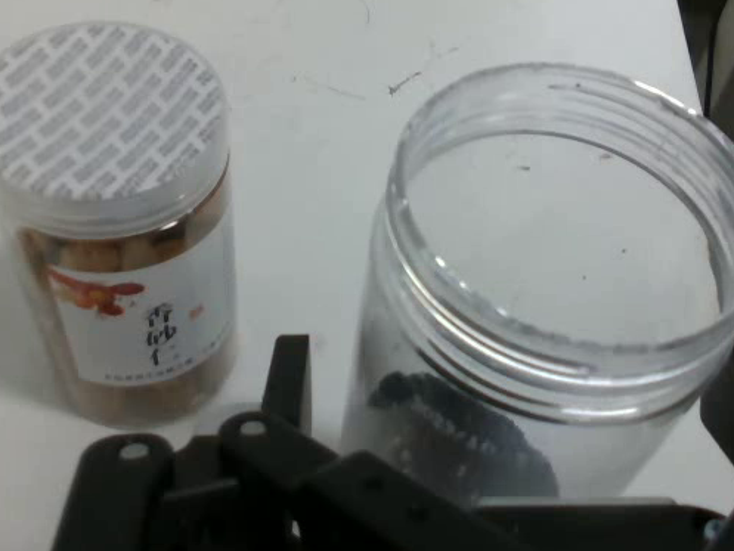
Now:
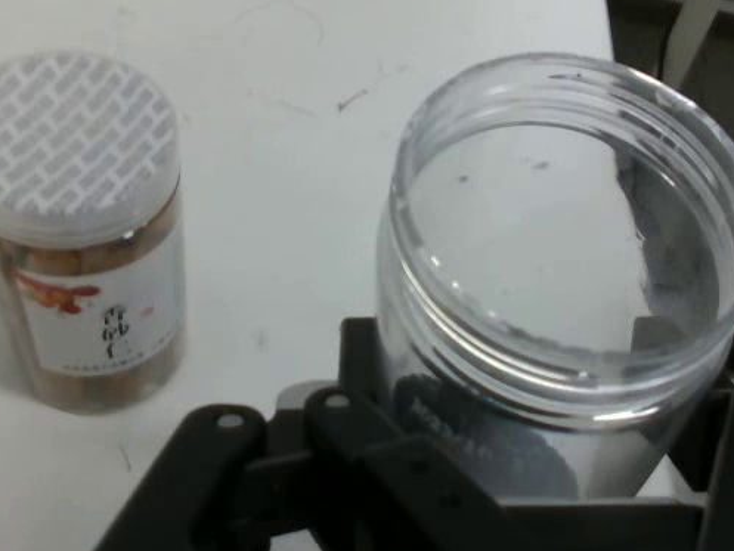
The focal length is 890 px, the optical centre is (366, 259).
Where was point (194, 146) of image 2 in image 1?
[236, 137]
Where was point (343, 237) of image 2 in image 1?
hidden
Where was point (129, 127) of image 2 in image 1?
[171, 102]
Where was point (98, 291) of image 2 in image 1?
[141, 289]
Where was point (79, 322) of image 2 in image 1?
[120, 325]
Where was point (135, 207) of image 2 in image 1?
[180, 190]
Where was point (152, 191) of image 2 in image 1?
[200, 171]
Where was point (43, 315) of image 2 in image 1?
[80, 317]
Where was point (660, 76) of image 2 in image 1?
[706, 66]
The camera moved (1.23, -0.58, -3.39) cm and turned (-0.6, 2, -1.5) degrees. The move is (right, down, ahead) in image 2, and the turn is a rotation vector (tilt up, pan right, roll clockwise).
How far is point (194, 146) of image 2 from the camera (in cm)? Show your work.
In image 1: (236, 137)
Lens distortion: small
Without the rotation = (236, 137) rotated by (0.6, -2, 1.5) degrees = (207, 123)
Parallax in y = 123 - 146 = -23 px
Pixels from centre = 123 - 259 = -136 px
Depth = (focal length · move down - pixels from centre · move ahead) / parallax = (890 · (-0.58) - (-136) · (-3.39)) / (-23) = (-516.2 - 461.04) / (-23) = -977.24 / (-23) = 42.5 cm
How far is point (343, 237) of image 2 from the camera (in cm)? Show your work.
In image 1: hidden, so can't triangulate
Depth ≈ 39.7 cm
